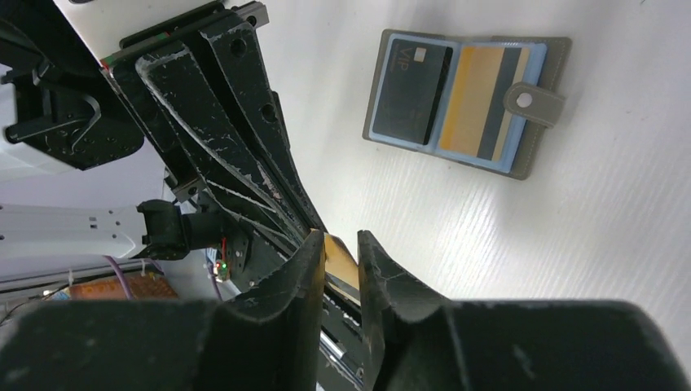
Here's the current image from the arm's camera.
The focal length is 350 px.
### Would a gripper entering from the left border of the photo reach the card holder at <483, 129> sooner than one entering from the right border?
no

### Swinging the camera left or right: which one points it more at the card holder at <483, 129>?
right

